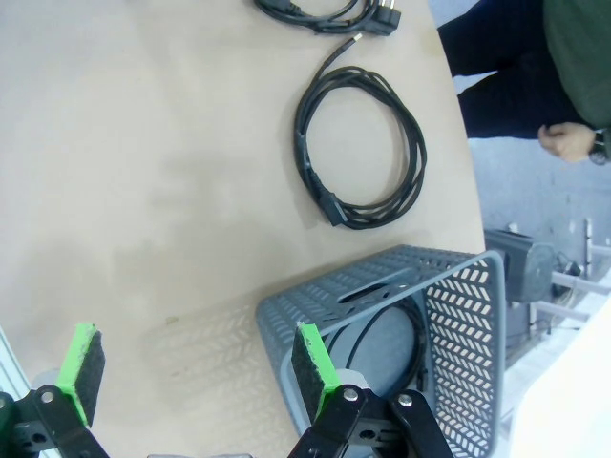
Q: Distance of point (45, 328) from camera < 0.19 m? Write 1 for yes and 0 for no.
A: 0
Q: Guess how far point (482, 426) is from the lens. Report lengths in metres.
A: 0.359 m
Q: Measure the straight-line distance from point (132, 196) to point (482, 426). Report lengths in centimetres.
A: 48.3 cm
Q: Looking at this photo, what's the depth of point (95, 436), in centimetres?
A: 29.3 cm
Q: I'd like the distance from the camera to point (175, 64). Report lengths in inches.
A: 11.2 in
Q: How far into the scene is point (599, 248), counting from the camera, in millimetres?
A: 2052 mm
